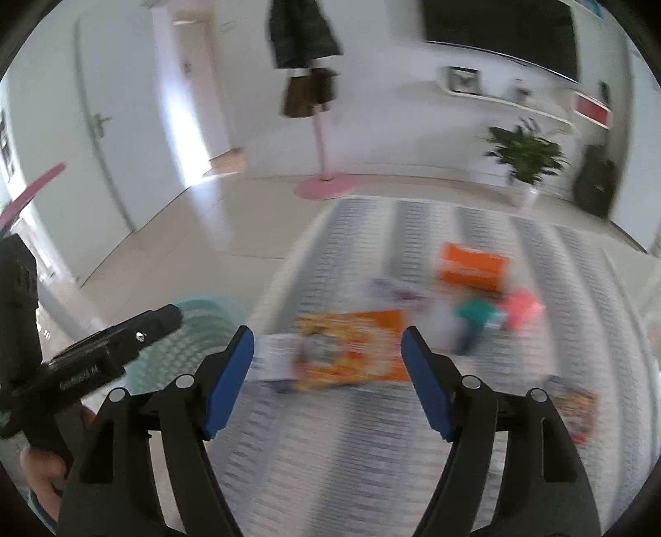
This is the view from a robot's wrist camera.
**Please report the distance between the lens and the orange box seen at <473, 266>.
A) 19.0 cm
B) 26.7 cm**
B

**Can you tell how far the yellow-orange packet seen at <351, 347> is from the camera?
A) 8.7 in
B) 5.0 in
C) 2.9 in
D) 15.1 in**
A

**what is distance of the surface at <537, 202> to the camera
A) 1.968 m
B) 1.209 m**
B

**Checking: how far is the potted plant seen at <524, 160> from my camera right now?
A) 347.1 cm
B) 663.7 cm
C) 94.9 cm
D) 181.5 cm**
C

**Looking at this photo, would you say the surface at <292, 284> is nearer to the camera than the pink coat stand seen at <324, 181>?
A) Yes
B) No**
A

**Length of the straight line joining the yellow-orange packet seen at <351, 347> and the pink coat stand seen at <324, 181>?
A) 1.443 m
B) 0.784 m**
A

